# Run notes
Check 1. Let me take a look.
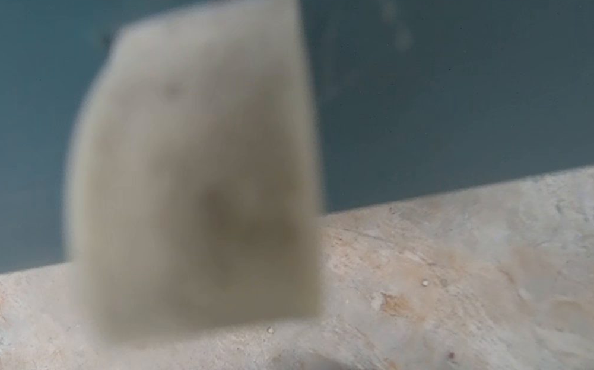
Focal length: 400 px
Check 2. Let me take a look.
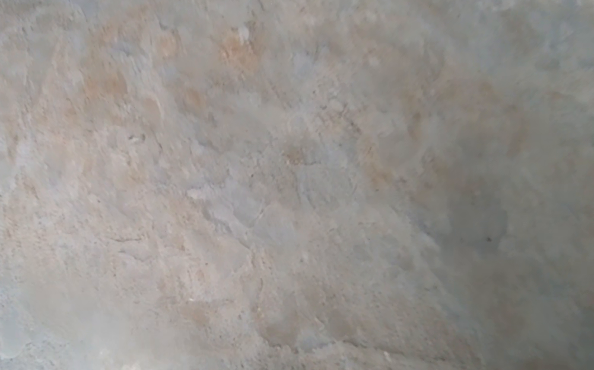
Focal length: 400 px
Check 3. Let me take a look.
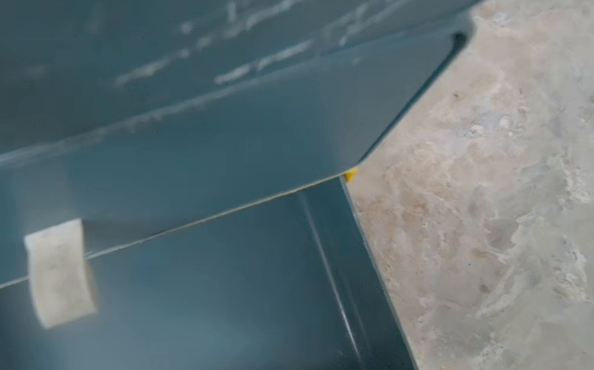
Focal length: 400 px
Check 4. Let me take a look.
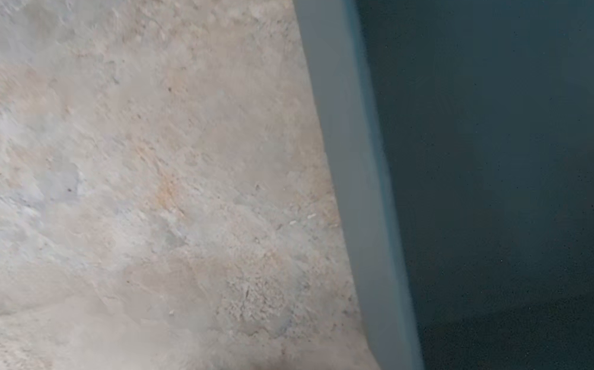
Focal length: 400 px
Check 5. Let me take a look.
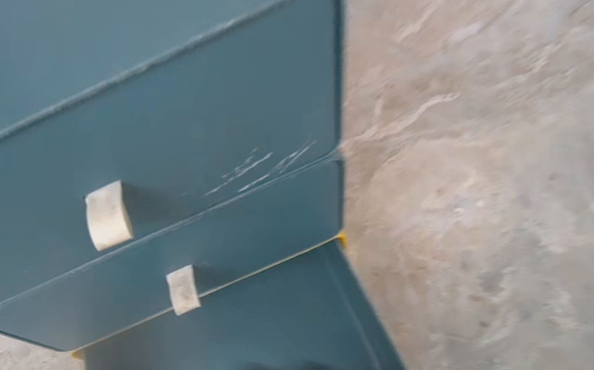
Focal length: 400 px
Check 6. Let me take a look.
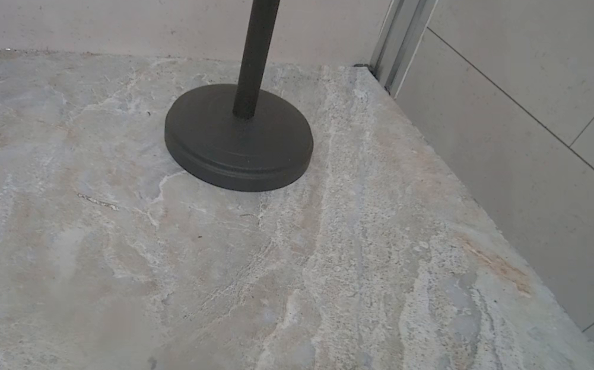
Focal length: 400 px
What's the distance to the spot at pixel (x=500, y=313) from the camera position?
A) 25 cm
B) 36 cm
A) 25 cm
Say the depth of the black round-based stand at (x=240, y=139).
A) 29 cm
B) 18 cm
A) 29 cm
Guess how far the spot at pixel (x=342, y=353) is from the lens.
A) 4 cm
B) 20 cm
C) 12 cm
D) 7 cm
B) 20 cm
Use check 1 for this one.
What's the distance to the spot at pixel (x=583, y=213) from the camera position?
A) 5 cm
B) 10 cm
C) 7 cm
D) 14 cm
D) 14 cm
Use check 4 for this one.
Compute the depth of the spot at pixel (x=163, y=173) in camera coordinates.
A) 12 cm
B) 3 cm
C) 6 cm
A) 12 cm
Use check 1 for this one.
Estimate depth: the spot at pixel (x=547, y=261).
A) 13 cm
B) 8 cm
A) 13 cm
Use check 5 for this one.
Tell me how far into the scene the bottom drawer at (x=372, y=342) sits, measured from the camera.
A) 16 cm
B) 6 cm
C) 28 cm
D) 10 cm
C) 28 cm
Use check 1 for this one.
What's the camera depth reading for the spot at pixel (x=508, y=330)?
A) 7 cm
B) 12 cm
B) 12 cm
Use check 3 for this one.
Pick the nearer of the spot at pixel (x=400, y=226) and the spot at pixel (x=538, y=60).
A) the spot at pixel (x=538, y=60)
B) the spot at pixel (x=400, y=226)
B) the spot at pixel (x=400, y=226)
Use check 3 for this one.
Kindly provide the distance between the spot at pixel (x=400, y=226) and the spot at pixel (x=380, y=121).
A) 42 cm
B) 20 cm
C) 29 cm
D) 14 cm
D) 14 cm
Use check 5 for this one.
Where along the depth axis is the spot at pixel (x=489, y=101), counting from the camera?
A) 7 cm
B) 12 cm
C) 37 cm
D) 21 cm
C) 37 cm
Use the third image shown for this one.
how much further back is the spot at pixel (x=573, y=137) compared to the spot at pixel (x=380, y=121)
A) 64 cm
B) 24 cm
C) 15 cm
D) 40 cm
C) 15 cm
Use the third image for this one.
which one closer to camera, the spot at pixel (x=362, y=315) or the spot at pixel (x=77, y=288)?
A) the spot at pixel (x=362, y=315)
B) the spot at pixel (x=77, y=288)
B) the spot at pixel (x=77, y=288)
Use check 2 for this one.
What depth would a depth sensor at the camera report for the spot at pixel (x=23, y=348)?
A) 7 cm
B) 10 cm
B) 10 cm
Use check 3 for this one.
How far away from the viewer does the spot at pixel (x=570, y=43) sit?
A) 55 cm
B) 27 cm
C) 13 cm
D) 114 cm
B) 27 cm
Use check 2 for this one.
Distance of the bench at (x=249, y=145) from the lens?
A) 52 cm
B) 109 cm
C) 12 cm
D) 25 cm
C) 12 cm
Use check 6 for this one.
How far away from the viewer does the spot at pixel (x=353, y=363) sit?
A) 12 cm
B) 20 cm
B) 20 cm
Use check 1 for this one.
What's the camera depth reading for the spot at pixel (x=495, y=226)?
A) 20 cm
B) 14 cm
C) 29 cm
B) 14 cm
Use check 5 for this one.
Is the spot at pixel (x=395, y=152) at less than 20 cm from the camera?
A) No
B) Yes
A) No
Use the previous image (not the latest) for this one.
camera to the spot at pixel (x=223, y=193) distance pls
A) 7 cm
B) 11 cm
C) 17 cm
C) 17 cm
